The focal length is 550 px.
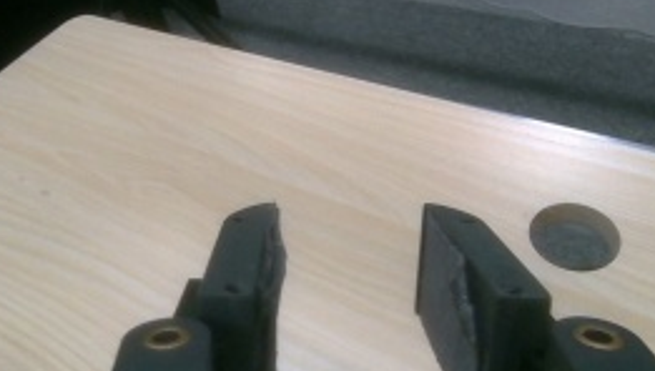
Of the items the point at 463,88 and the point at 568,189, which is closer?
the point at 568,189

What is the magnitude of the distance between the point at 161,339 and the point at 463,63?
144.1 cm

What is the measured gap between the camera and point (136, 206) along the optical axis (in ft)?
1.287

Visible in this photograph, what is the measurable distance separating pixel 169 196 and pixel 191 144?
0.175ft

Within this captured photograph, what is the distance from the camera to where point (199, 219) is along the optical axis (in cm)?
37.7

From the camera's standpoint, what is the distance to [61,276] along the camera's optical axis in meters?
0.360

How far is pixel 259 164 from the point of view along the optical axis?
404mm

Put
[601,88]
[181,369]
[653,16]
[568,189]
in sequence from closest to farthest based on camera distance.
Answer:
[181,369]
[568,189]
[601,88]
[653,16]

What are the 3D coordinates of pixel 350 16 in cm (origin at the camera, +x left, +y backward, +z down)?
(-6.4, -162.4, -49.4)

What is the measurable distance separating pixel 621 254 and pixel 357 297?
0.151m

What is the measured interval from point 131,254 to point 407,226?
18.6 cm

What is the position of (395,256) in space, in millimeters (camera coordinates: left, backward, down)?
(-41, -336, 44)

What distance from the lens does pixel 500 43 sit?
4.734 feet

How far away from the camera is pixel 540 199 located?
13.75 inches

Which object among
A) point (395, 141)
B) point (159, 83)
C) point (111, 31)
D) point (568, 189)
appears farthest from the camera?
point (111, 31)

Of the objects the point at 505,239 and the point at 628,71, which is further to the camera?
the point at 628,71

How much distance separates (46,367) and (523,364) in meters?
0.324

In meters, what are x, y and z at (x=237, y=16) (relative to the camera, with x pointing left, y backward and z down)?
(0.287, -1.730, -0.533)

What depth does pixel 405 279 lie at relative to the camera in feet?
1.064

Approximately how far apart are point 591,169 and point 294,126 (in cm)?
20.8

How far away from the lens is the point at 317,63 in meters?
1.530

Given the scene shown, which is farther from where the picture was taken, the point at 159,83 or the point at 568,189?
the point at 159,83

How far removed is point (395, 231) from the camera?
1.141 ft
